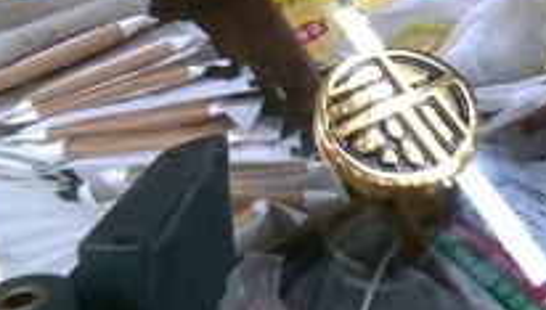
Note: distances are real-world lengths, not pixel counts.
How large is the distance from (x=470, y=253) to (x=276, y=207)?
0.053 m

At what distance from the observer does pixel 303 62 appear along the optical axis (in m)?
0.159

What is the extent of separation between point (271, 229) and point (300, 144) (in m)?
0.031

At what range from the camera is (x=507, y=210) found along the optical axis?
0.157m

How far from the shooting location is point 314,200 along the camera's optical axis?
5.38 inches

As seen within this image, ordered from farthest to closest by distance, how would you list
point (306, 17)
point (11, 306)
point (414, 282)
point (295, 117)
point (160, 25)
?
point (160, 25) → point (306, 17) → point (295, 117) → point (414, 282) → point (11, 306)

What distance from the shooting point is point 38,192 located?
14.5 cm

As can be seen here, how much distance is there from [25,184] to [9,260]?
0.019 meters

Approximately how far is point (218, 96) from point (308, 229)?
5.3 cm

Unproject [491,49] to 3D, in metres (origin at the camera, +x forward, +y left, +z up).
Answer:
(0.164, -0.066, 0.032)

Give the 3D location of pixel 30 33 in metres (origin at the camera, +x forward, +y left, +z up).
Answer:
(0.181, 0.071, 0.036)

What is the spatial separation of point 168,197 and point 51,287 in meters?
0.018

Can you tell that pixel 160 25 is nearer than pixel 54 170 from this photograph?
No

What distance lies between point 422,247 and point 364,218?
0.016 m

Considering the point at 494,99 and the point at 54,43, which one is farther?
the point at 54,43

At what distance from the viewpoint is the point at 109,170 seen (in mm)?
146

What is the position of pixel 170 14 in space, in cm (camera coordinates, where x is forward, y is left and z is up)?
(22.4, 3.8, 5.3)

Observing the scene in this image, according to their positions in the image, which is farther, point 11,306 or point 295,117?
point 295,117

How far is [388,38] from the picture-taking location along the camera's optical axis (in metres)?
0.160

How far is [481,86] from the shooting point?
164 mm

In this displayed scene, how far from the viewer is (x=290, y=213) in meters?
0.136

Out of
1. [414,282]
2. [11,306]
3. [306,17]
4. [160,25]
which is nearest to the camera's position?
[11,306]

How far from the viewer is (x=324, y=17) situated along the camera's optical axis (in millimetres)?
185
